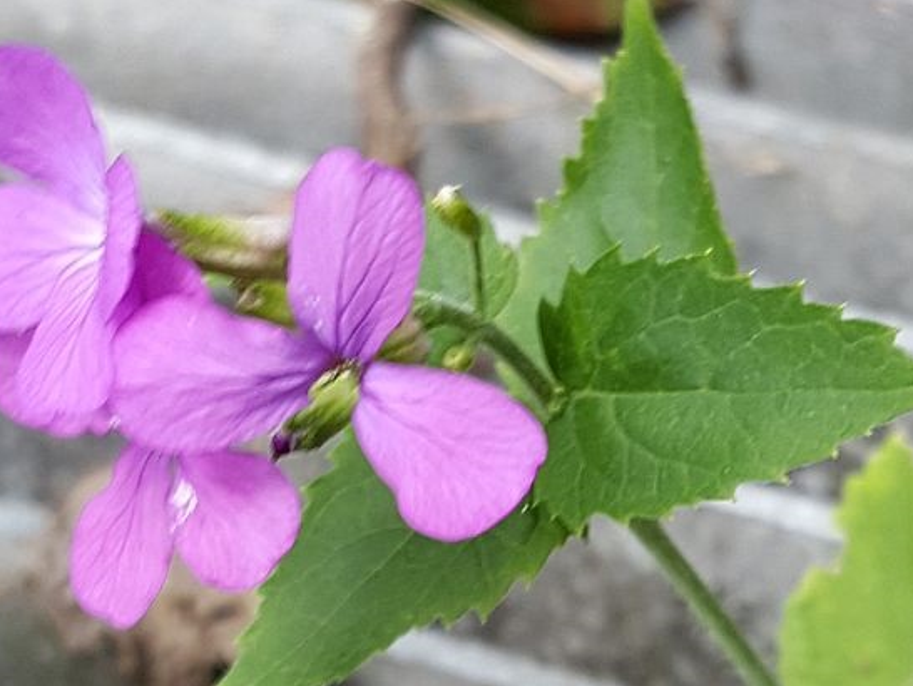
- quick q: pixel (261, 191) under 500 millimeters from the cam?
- Yes
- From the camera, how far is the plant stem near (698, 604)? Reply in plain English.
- It's about 230 millimeters away.
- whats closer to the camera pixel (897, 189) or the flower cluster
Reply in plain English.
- It looks like the flower cluster is nearer.
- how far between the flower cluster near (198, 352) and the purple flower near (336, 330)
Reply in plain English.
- Around 10 millimeters.
